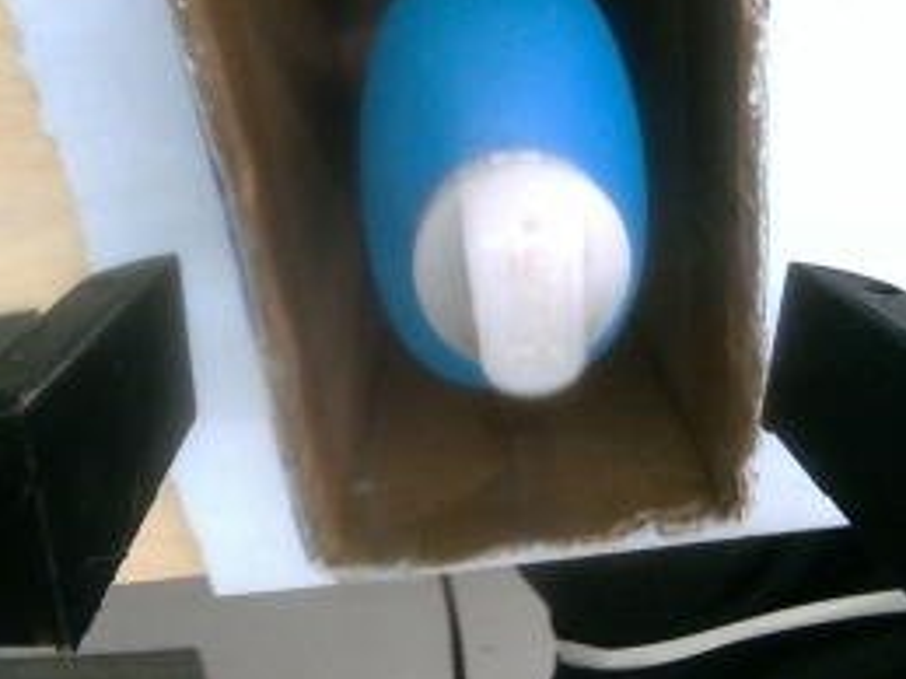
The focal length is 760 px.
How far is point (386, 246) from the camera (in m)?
0.128
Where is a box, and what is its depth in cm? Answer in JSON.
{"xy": [446, 474], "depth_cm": 19.2}
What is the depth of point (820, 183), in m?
0.298
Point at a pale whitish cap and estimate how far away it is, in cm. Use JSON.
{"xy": [522, 257], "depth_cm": 10.5}
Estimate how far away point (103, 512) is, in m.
0.081
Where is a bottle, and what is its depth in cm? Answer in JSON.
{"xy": [501, 141], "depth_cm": 11.5}
